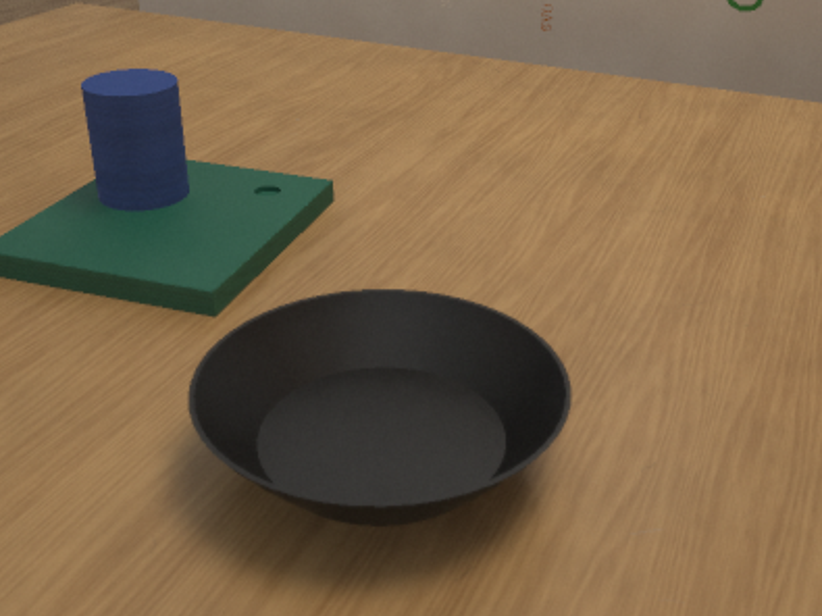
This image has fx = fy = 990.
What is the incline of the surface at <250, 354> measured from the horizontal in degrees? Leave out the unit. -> 52
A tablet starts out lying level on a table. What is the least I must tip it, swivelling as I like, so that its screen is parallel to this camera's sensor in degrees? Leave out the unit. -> 60
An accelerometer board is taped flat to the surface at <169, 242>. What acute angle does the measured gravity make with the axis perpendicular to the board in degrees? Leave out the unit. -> 0
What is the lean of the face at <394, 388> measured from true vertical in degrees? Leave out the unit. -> 90
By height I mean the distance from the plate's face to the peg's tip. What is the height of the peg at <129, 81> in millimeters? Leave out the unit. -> 62
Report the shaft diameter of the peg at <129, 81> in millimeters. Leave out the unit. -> 48
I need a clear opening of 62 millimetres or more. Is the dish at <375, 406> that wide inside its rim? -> yep
